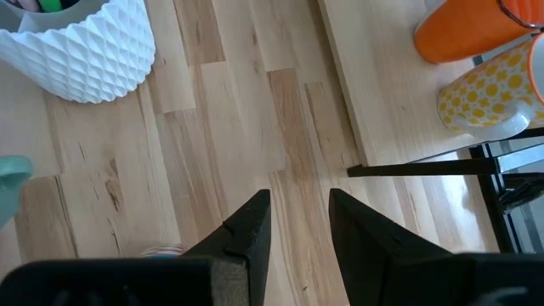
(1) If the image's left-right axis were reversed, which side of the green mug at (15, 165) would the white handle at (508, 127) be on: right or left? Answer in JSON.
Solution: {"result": "left"}
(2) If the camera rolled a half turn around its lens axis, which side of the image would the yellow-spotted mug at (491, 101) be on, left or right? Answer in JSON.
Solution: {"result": "left"}
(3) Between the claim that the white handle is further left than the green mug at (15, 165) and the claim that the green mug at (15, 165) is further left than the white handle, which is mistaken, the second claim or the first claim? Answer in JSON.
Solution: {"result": "the first claim"}
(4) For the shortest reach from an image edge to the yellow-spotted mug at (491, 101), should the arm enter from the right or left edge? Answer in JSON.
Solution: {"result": "right"}
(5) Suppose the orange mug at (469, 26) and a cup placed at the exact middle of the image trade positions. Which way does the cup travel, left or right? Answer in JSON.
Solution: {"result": "right"}
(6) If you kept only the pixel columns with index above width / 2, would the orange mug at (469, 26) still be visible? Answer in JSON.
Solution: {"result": "yes"}
